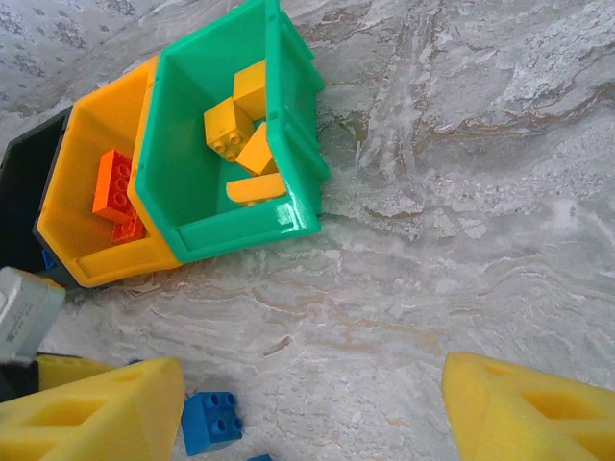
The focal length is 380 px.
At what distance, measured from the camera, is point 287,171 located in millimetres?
226

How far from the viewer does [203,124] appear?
338 mm

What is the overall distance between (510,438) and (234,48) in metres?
0.326

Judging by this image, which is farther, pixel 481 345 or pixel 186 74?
pixel 186 74

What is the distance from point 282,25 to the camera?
262 millimetres

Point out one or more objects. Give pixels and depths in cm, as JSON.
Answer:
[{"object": "green bin", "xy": [174, 183], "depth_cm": 28.7}, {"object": "small blue brick", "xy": [212, 421], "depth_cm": 23.3}, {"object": "orange-yellow bin", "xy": [82, 264], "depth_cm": 32.8}]

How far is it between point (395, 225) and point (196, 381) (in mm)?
187

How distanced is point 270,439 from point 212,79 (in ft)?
0.971

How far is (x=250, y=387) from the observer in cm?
25.7

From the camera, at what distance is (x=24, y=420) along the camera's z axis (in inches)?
2.48

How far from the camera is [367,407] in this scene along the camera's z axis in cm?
21.6

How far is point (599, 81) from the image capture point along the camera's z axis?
8.55 inches

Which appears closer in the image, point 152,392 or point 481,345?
point 152,392

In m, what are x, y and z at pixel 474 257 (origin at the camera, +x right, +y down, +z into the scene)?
(0.096, 0.016, 0.217)

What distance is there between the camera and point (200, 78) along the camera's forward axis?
1.107ft

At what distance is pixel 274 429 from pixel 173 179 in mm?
193

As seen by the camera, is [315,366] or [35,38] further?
[35,38]

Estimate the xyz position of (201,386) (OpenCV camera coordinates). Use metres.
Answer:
(-0.080, 0.116, 0.277)
